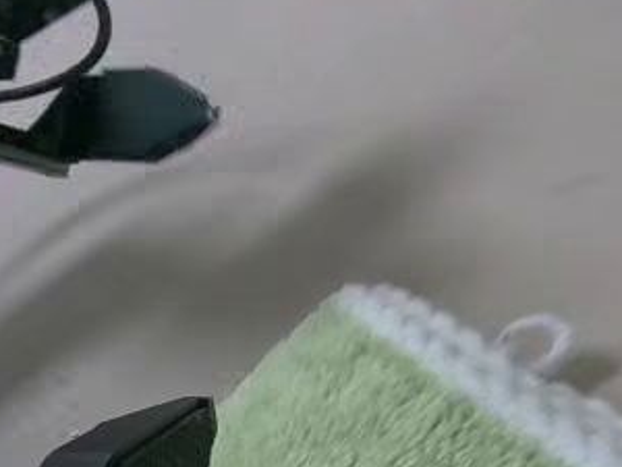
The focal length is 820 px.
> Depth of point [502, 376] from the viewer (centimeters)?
about 20.0 centimeters
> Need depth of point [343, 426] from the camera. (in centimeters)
about 20.5 centimeters
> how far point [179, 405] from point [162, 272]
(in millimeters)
about 217 millimeters
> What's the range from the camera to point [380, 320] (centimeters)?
about 22.9 centimeters
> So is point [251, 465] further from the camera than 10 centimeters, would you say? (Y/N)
Y
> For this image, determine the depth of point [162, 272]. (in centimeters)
about 31.1 centimeters
